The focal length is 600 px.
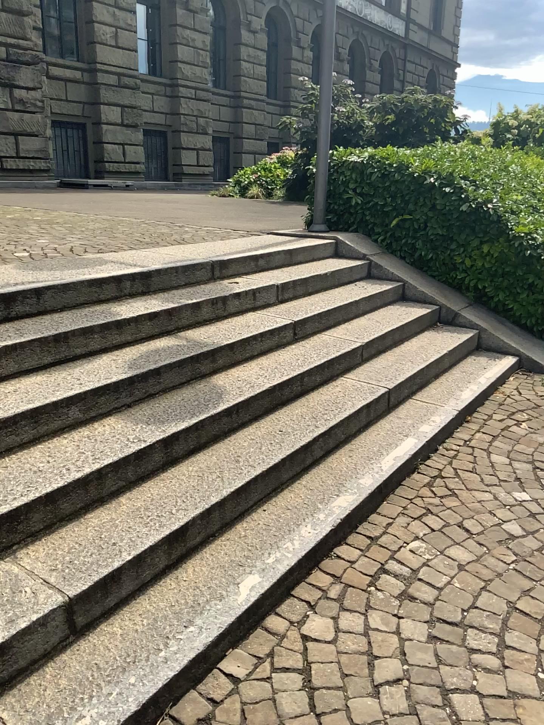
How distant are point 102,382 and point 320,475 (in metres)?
1.03

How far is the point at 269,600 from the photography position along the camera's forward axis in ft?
6.42

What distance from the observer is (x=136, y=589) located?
189cm

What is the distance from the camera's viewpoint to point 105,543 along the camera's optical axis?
1.95m

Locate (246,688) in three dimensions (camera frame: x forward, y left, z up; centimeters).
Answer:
(172, 7, -95)

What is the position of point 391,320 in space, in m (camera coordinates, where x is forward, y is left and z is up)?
(4.16, -0.83, 0.24)

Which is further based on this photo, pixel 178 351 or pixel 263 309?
pixel 263 309

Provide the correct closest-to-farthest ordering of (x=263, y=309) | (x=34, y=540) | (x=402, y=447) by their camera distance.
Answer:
1. (x=34, y=540)
2. (x=402, y=447)
3. (x=263, y=309)

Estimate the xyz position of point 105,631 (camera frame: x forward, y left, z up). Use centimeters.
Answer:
(177, 49, -82)

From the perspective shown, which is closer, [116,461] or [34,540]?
[34,540]

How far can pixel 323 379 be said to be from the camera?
3.32m

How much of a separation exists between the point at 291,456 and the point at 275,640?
841 millimetres

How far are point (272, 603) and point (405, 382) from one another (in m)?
1.81

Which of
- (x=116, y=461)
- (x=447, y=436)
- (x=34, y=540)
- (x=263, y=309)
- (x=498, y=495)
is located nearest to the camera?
(x=34, y=540)

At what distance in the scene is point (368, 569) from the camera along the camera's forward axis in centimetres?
223

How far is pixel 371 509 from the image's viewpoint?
2.58 meters

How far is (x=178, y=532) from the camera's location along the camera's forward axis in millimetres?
2010

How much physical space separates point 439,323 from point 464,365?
524mm

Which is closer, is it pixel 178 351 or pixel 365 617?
pixel 365 617

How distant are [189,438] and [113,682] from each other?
3.35 feet

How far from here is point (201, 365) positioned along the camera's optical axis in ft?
10.0

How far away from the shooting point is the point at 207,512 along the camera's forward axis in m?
2.12

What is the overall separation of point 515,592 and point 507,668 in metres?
0.40
